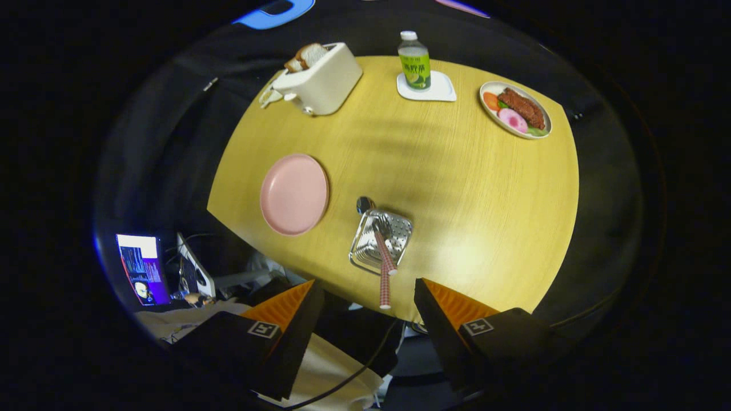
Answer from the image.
Input: How far does the camera sit from the white coaster near x=436, y=89? [mm]
Output: 331 millimetres
Input: How far does the camera sit from the pink plate near x=294, y=194? [mm]
Output: 419 millimetres
Input: How far does the camera sit from the surface at x=486, y=222? [mm]
Output: 303 millimetres
Input: How far does the camera sit from the yellow wooden table near x=468, y=188? [mm]
Output: 317 millimetres
Input: How far does the camera sit from the surface at x=371, y=129? [mm]
Output: 380 millimetres
